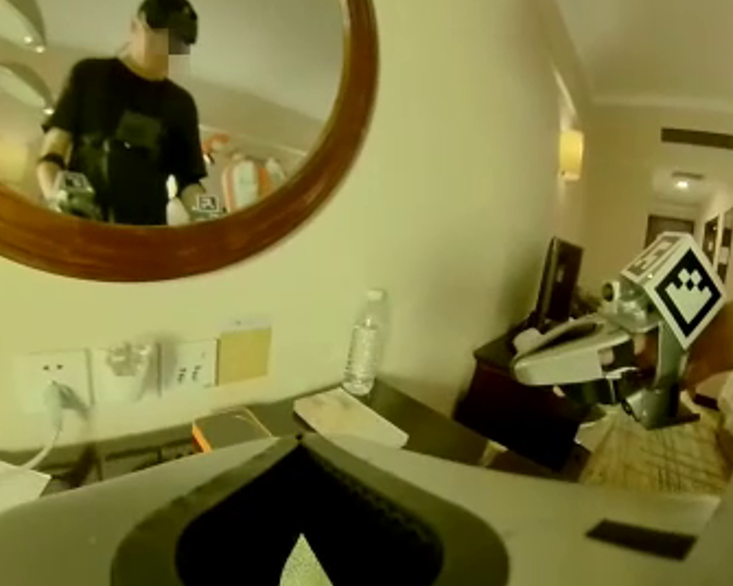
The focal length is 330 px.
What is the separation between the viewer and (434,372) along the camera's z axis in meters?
1.122

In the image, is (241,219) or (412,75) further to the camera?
(412,75)

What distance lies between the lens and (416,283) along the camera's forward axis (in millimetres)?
888

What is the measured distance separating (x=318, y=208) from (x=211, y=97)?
251mm

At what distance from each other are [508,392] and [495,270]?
48.4 cm

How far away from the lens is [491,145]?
110.4 centimetres

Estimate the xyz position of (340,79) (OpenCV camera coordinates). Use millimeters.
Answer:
(-35, -390, 536)

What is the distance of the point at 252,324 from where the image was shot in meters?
0.522

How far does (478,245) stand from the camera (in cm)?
116.4

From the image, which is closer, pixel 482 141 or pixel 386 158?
pixel 386 158

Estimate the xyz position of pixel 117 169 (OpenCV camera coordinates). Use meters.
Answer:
(-0.292, -0.147, 0.305)

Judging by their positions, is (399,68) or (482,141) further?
(482,141)

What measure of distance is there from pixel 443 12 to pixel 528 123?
2.810ft

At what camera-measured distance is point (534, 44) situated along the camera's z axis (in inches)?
55.32

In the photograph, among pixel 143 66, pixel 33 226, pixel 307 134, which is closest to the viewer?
pixel 33 226

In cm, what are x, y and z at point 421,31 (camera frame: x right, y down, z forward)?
(16.3, -63.9, 69.2)

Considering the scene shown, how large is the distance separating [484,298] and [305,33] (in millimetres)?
1137

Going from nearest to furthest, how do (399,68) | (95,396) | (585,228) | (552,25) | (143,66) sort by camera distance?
(143,66), (95,396), (399,68), (552,25), (585,228)

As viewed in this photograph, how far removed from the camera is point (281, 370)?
595mm

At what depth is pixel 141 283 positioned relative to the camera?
36.9 centimetres

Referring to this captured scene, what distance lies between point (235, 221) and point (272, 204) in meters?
0.068

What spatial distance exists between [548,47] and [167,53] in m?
2.177

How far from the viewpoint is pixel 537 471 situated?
53.1cm
